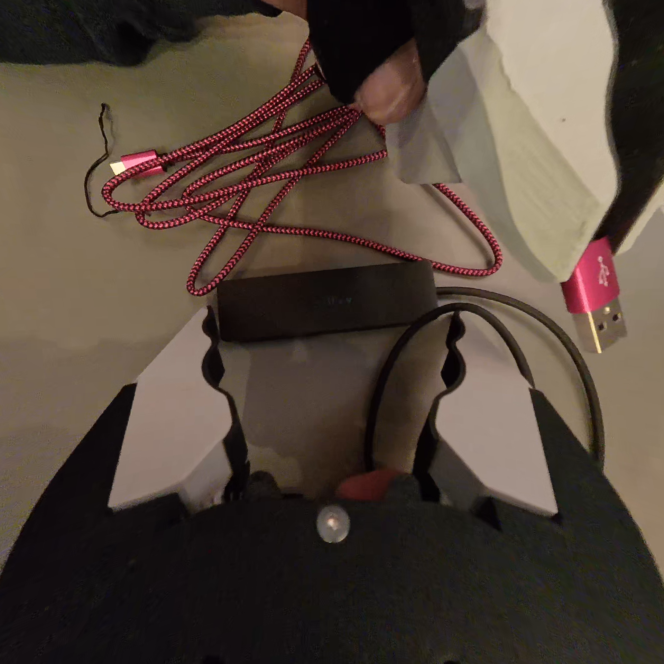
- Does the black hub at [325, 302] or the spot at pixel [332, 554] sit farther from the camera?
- the black hub at [325, 302]
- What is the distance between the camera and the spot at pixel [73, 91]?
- 6.3 inches
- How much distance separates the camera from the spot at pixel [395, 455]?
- 5.5 inches
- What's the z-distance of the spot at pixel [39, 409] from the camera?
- 5.5 inches
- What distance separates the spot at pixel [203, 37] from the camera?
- 6.4 inches
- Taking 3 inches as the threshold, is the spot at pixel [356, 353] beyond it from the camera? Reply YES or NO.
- YES
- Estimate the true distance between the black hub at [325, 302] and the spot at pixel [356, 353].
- 1.2 inches
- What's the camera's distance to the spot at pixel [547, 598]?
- 1.6 inches
